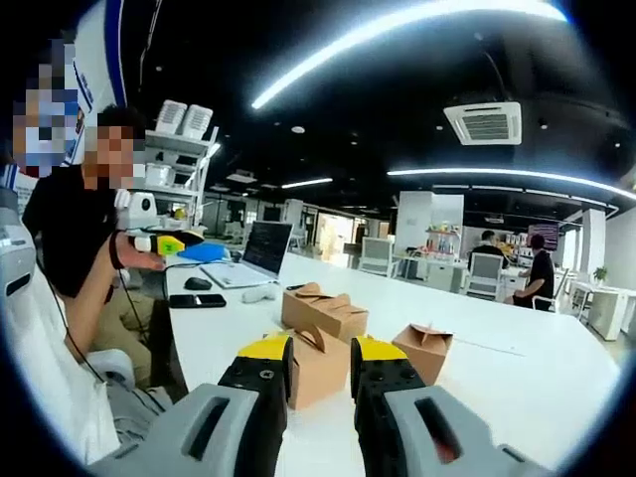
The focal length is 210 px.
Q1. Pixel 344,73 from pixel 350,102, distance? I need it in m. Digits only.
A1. 0.563

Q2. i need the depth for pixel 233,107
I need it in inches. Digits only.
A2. 99.9

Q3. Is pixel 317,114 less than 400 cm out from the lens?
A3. yes

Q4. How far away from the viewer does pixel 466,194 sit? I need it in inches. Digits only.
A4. 176.9

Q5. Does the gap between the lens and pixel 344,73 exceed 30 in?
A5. yes

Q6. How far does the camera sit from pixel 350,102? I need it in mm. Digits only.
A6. 2300

